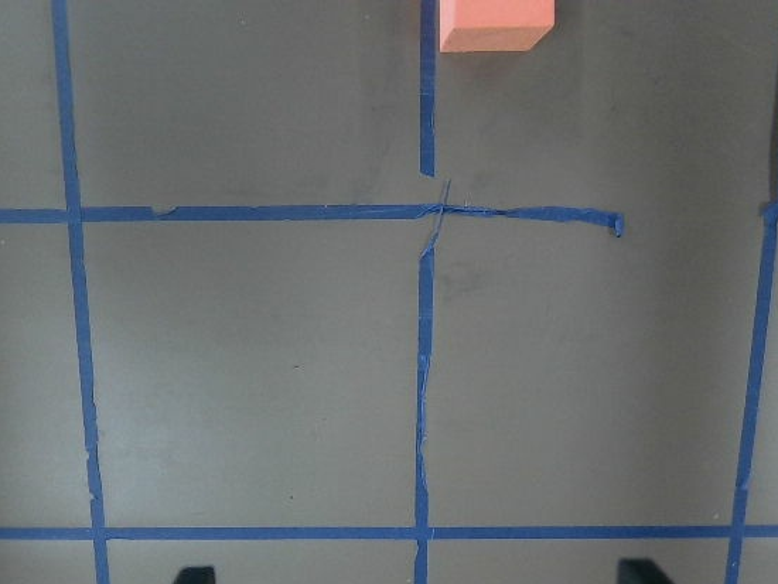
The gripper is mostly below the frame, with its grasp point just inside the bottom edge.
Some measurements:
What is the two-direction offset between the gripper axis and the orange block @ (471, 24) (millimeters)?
47 millimeters to the right; 215 millimeters up

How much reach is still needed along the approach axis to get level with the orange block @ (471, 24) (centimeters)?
~24 centimeters

